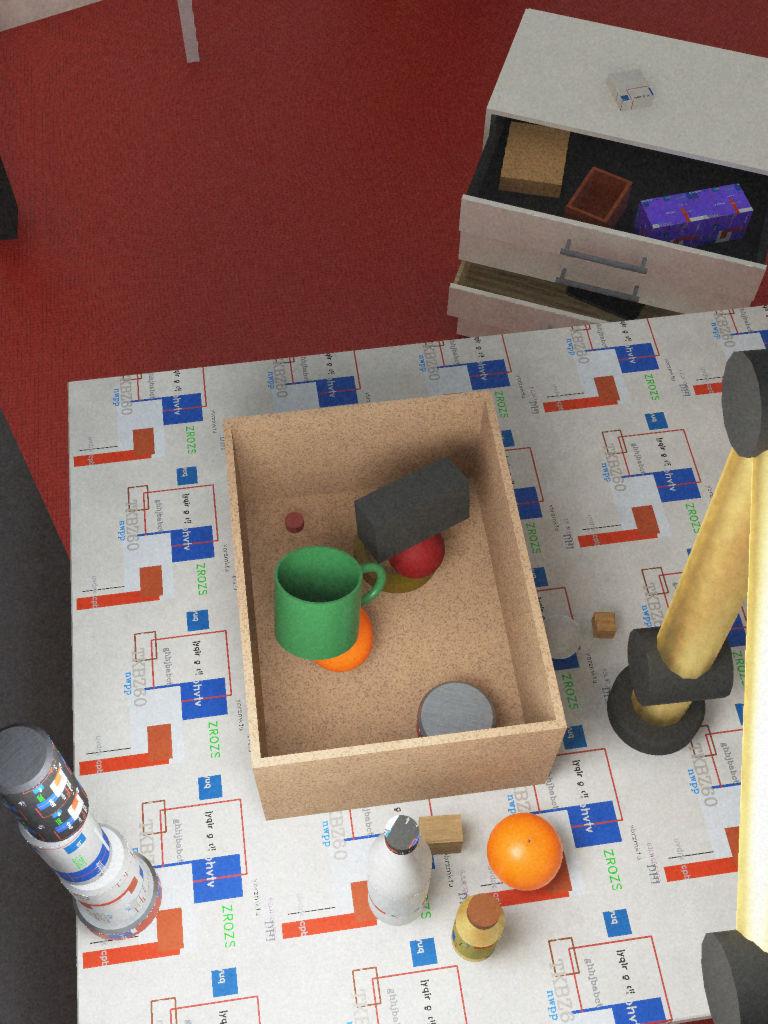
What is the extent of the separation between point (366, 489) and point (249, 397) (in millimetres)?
206

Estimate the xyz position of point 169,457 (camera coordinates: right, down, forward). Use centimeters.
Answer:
(-26.7, -6.8, 150.4)

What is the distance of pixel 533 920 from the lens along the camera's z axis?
1223mm

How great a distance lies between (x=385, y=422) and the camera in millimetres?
1362

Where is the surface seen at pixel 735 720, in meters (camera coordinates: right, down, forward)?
(0.388, 0.230, 1.334)

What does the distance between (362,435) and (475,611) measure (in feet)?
0.791

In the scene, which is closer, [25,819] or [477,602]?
[25,819]

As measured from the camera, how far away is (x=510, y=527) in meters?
1.279

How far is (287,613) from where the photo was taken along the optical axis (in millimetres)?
1222

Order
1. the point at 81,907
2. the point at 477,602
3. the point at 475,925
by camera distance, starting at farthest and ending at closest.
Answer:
the point at 477,602 > the point at 81,907 > the point at 475,925

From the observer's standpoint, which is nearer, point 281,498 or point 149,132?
point 281,498

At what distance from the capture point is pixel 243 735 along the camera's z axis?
1.320 m

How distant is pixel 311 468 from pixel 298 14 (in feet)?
7.233

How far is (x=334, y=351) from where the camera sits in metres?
2.642

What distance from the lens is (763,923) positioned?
827 mm

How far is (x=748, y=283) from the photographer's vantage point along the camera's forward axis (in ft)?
7.114

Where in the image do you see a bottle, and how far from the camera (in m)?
(477, 927), 1.106 m

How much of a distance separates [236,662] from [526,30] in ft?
5.329
